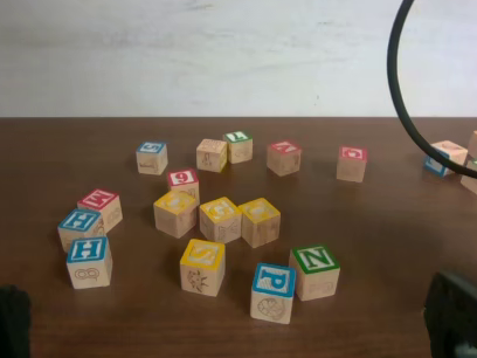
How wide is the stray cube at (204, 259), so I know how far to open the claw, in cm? 3.5
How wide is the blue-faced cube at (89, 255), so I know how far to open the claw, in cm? 3.4
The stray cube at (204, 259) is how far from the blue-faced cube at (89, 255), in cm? 9.3
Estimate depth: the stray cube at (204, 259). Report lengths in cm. 30.2
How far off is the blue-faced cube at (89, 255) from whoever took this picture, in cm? 30.6
